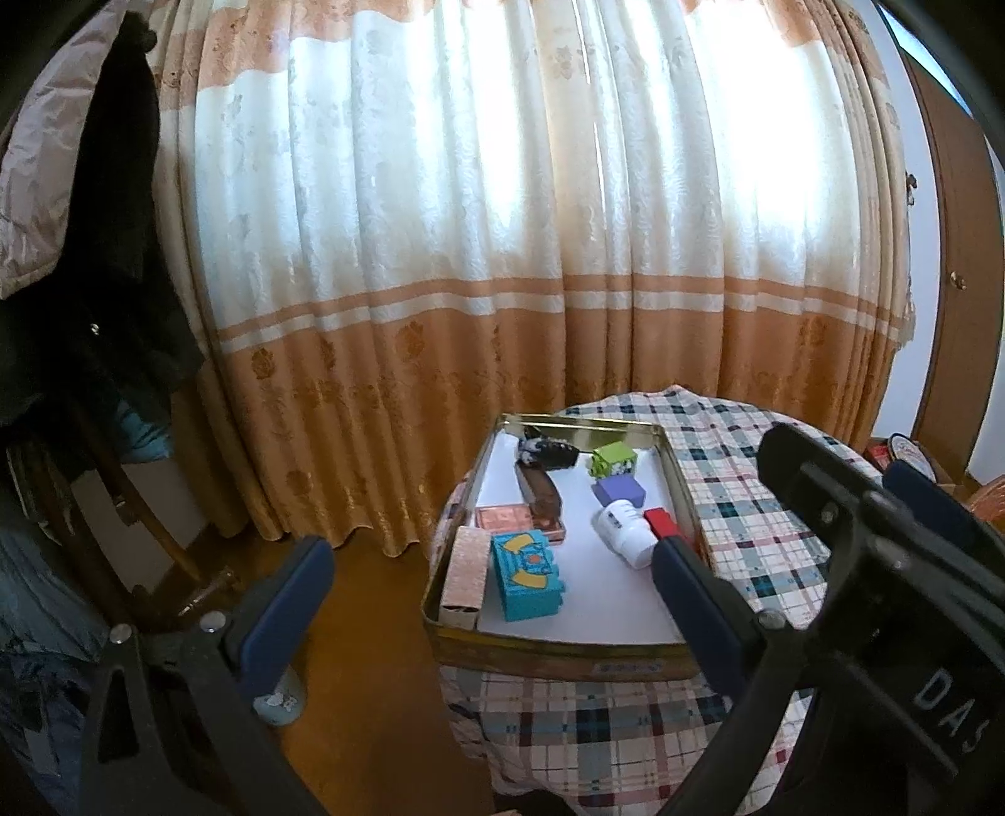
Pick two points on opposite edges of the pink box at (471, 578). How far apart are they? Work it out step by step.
True size ~ 2.6 cm
Opposite edges: (446, 573), (486, 581)
Size in pixels = sqrt((486 - 446)**2 + (581 - 573)**2) = 41 px
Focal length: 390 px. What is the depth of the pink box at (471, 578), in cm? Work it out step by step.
Distance from the camera = focal length * true size / size in pixels = 390 * 2.6 / 41 = 24.7 cm
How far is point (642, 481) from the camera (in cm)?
38.8
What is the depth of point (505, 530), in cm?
31.4
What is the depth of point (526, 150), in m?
0.56
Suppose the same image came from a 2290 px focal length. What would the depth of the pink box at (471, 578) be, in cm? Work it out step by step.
Distance from the camera = focal length * true size / size in pixels = 2290 * 2.6 / 41 = 145.2 cm
